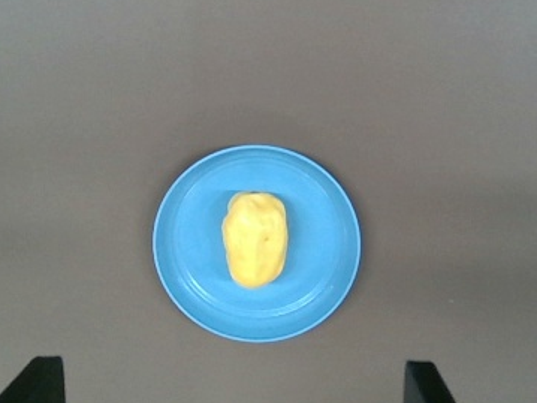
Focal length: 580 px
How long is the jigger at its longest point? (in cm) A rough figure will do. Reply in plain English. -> I don't see any jigger in this image.
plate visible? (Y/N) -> Y
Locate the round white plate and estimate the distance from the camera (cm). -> I can't spot any round white plate.
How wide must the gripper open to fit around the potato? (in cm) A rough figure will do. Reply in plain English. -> 6cm or so.
